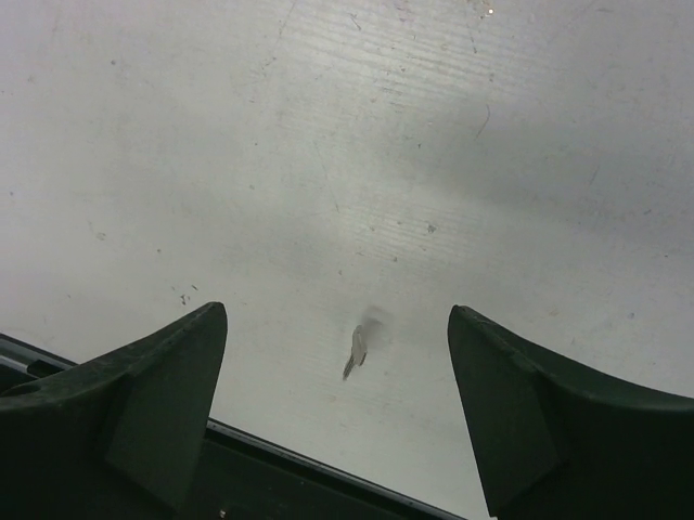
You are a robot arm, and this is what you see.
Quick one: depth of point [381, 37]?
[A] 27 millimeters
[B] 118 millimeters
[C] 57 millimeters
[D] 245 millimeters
D
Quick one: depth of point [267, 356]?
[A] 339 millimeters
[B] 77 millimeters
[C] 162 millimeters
A
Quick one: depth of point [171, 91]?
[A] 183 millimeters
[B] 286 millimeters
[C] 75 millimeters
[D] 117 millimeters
B
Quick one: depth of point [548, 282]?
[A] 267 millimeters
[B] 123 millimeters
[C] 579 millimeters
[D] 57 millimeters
A
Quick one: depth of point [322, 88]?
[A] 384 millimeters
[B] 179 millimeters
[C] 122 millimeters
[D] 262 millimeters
D
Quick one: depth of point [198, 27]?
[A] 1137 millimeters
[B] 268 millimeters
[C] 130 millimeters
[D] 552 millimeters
B
